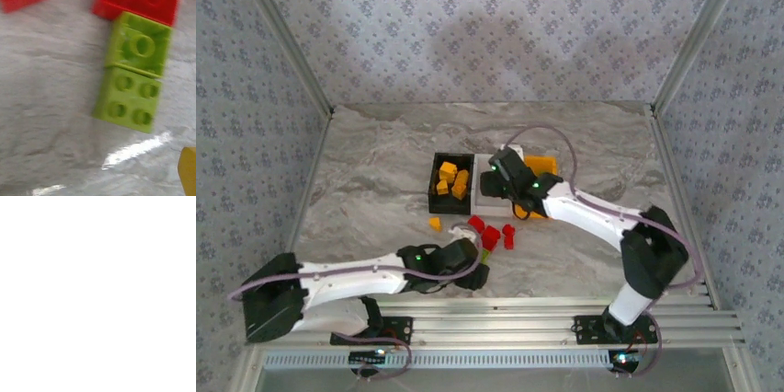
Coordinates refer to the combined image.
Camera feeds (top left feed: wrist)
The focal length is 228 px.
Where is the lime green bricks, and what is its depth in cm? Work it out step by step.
Pixel: (134, 75)
Endpoints: (120, 124), (136, 73)
Apparent size = √((136 − 120)² + (124 − 73)²) = 53 px
Physical size ≈ 3.1 cm
Depth = focal length × physical size ÷ apparent size = 228 × 3.1 ÷ 53 = 13.3 cm
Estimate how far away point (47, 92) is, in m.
0.140
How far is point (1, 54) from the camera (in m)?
0.137
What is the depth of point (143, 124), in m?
0.128
